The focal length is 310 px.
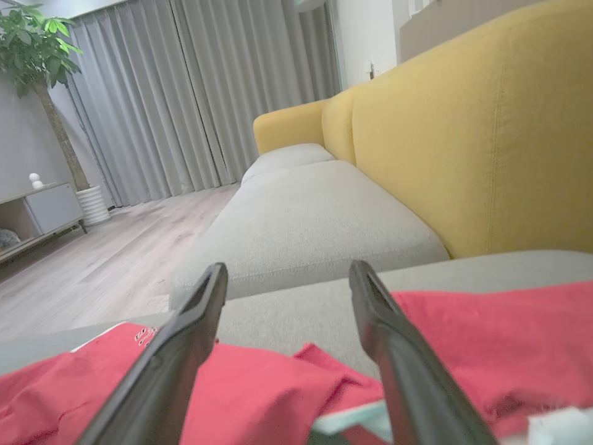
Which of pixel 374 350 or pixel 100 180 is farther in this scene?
pixel 100 180

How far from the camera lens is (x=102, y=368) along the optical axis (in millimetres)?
236

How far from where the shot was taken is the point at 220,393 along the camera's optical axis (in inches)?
8.04

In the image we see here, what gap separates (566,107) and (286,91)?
3236 millimetres

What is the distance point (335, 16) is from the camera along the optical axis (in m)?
2.94

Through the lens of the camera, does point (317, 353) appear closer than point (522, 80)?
Yes

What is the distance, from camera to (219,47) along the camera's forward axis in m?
3.25

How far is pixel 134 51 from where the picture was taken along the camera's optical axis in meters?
3.22

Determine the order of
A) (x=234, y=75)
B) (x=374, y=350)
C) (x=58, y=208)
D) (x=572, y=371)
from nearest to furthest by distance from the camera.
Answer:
(x=374, y=350) → (x=572, y=371) → (x=58, y=208) → (x=234, y=75)

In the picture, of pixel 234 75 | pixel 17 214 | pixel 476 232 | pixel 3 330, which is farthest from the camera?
pixel 234 75

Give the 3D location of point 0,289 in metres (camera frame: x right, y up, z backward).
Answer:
(-1.837, -0.410, -1.741)

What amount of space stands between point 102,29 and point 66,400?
405.5cm

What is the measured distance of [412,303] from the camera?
9.42 inches

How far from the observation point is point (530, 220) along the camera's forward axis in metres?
0.49

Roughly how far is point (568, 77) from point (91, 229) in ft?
11.01

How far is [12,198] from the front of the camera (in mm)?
2049

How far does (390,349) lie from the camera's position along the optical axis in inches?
2.83

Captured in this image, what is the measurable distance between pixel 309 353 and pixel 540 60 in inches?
19.43

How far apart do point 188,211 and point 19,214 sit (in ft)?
4.04

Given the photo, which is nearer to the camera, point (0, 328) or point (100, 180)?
point (0, 328)

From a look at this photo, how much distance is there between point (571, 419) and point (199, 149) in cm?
372.2

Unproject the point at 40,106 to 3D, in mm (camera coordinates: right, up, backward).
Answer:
(-2464, 1121, -2865)

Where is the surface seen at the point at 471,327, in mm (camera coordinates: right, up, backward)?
(126, -76, -217)
